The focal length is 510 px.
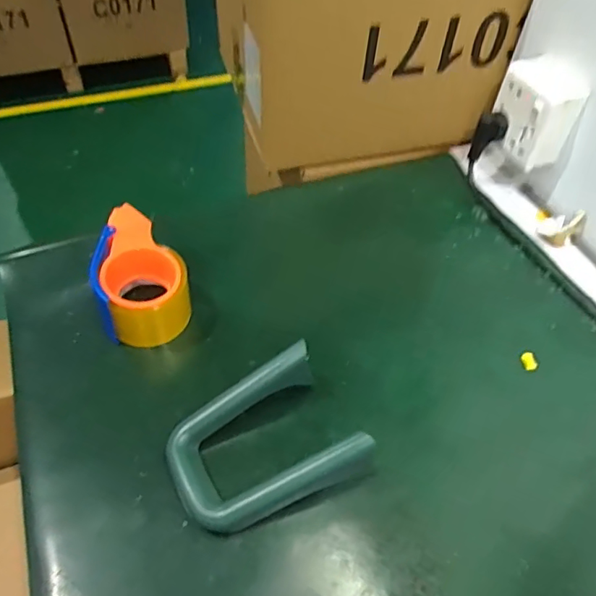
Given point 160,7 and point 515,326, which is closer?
point 515,326

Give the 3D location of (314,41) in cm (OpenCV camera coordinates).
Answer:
(1.6, -28.8, 61.1)

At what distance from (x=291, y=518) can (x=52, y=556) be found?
199 mm

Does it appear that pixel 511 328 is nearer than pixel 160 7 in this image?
Yes

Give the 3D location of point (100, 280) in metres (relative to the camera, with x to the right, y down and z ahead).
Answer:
(-0.196, -0.018, 0.494)

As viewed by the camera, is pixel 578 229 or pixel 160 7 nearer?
pixel 578 229

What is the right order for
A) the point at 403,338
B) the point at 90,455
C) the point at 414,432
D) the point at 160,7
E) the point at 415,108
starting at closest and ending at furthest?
the point at 90,455 < the point at 414,432 < the point at 403,338 < the point at 415,108 < the point at 160,7

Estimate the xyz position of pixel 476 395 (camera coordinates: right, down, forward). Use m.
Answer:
(0.174, 0.097, 0.513)

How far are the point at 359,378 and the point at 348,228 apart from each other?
197mm

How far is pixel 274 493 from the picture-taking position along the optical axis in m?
0.40

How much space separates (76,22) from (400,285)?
2093mm

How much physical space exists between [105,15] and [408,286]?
207.3 cm

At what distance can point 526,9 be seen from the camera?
0.66 metres

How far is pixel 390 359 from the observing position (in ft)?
1.75

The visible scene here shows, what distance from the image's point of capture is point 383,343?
0.54 meters

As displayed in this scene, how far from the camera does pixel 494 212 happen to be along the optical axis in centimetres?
67.4

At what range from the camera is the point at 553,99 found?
596mm

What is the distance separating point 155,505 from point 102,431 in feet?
0.29

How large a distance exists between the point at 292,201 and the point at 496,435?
354mm

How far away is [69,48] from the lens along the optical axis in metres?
2.12

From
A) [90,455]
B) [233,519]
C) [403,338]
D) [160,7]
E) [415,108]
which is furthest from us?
[160,7]

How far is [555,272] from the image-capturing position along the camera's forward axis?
607mm

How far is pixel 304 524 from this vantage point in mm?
405
